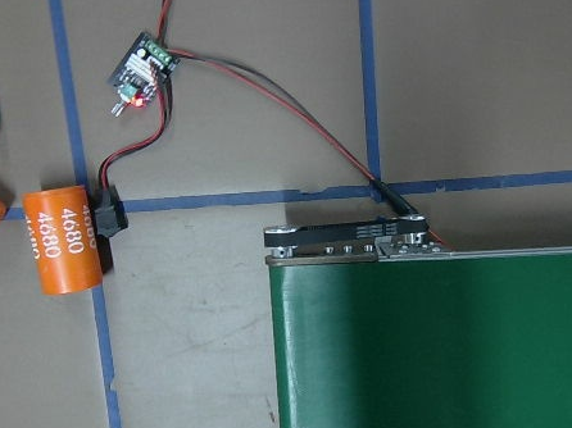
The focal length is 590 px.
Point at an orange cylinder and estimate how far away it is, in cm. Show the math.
Position in the image: (59, 219)
Edges: (53, 190), (72, 290)
Apparent size = √((72 - 53)² + (290 - 190)²) = 102 px
True size ≈ 7.8 cm
Distance from the camera = focal length × true size / apparent size = 590 × 7.8 / 102 = 45.1 cm
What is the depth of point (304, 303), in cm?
43.2
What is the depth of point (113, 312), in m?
0.508
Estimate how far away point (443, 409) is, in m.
0.449
